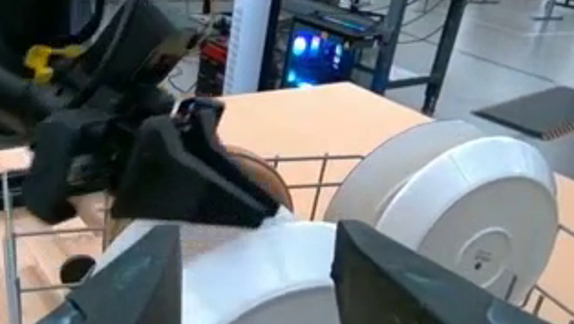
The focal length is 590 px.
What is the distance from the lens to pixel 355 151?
116.7 centimetres

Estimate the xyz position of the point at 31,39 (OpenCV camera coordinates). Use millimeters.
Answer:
(-148, -72, 326)

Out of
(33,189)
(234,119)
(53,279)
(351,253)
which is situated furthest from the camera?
(234,119)

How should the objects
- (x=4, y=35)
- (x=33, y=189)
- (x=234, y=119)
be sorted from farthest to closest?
(x=234, y=119) > (x=4, y=35) > (x=33, y=189)

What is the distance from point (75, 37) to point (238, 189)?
132 millimetres

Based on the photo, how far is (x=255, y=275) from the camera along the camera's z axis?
307mm

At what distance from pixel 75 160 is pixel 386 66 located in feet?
9.882

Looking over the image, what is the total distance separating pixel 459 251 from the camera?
55.8 cm

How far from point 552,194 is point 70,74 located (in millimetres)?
465

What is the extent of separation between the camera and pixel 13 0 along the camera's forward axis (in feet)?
1.023

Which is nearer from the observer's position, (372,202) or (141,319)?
(141,319)

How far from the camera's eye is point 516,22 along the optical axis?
6060 mm

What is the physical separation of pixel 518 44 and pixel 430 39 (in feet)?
5.775

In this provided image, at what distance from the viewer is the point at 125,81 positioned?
0.332m

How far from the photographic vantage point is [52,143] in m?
0.263

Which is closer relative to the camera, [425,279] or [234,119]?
[425,279]

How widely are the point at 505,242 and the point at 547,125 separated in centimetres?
333.0

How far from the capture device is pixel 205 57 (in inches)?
124.30

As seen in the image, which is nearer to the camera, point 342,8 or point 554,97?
point 342,8

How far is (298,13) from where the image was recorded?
10.754 ft

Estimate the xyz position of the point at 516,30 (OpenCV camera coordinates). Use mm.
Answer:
(2083, -1220, 5820)

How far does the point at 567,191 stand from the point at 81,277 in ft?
3.003

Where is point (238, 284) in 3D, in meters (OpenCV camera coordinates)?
(-0.026, 0.062, 0.303)
